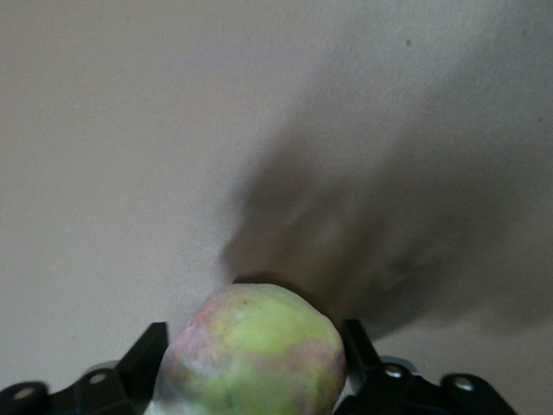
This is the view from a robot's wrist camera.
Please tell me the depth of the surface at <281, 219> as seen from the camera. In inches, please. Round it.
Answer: 6 in
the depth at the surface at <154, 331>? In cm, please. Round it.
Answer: 14 cm
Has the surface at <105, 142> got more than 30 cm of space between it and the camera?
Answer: no
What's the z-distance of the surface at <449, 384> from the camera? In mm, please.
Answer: 99 mm
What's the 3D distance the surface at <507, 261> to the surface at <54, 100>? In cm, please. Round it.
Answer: 21 cm
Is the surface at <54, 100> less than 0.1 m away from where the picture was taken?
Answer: no
